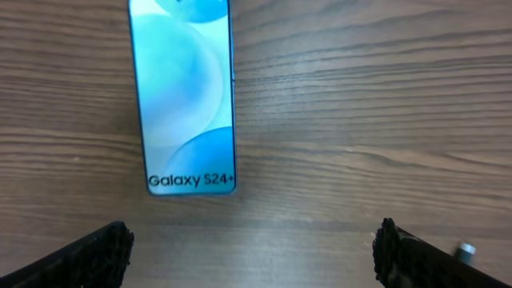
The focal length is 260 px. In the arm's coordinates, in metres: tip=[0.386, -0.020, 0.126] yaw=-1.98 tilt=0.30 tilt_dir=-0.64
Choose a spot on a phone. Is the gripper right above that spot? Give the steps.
Phone: pixel (182, 33)
Where the gripper would land: (245, 158)
Offset right in the picture ≈ -0.048 m
Offset up in the picture ≈ 0.098 m
Picture right, in the arm's axes = (cos(yaw), sin(yaw)) = (cos(-1.98), sin(-1.98)) = (-0.398, -0.917)
Picture up, in the arm's axes = (-sin(yaw), cos(yaw)) = (0.917, -0.398)
Move = offset right × picture right + offset up × picture up = -0.048 × (-0.398, -0.917) + 0.098 × (0.917, -0.398) = (0.109, 0.005) m
Goal = tip + move = (0.386, -0.020) + (0.109, 0.005) = (0.495, -0.015) m
Length of the move = √(0.109² + 0.005²) = 0.109 m
Lined up (within 0.02 m)? 0.109 ≥ 0.02, so no
